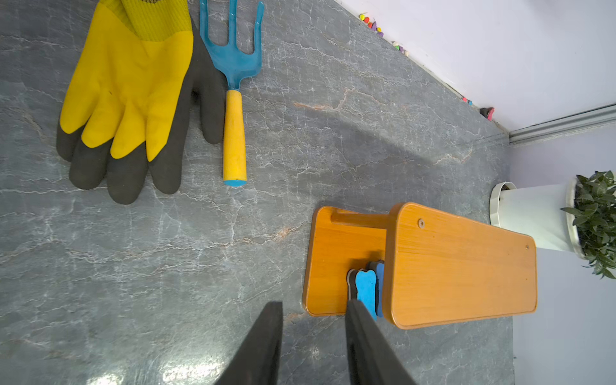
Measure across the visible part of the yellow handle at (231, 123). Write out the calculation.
Actual span ≈ 10.3 cm
Opposite edges: (230, 89), (235, 186)
Apparent span = √((235 − 230)² + (186 − 89)²) = 97 px
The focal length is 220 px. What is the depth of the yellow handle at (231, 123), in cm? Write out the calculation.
Depth = focal length × actual span / apparent span = 220 × 10.3 / 97 = 23.4 cm
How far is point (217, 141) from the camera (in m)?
0.237
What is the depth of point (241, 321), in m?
0.246
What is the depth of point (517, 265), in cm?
27.6
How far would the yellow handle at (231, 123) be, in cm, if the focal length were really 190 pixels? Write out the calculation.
Depth = focal length × actual span / apparent span = 190 × 10.3 / 97 = 20.2 cm
